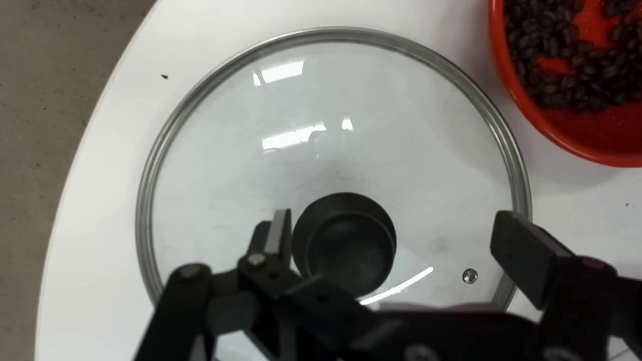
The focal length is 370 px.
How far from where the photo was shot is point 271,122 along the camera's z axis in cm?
22.5

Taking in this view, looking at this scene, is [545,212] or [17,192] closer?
[545,212]

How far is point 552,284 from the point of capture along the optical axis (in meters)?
0.124

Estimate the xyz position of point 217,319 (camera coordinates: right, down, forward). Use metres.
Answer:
(-0.031, 0.041, 0.110)

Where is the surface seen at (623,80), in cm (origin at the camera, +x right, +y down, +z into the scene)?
(18.6, -6.3, 22.7)

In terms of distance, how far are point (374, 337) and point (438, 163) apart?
0.176 m

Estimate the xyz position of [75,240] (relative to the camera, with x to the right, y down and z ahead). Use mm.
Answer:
(-152, 36, 228)

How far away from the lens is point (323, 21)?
0.220 metres

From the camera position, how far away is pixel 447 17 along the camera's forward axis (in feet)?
0.739

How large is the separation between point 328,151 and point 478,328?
0.503ft

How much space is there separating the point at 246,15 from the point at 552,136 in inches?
7.06

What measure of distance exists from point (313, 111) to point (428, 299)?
5.73 inches

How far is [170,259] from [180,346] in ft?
0.537

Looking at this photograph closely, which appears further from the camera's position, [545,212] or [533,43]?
[545,212]

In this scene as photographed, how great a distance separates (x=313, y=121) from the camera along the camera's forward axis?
0.743 ft

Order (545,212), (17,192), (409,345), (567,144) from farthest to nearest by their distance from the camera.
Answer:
(17,192)
(545,212)
(567,144)
(409,345)

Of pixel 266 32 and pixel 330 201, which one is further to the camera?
pixel 266 32

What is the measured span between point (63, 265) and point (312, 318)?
0.708 ft

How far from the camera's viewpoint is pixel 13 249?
91.9 cm

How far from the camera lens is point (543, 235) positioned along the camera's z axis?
13.6 cm

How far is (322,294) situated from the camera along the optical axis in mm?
92

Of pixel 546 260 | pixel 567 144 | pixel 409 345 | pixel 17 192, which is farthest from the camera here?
pixel 17 192

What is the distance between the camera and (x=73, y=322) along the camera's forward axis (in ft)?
0.770
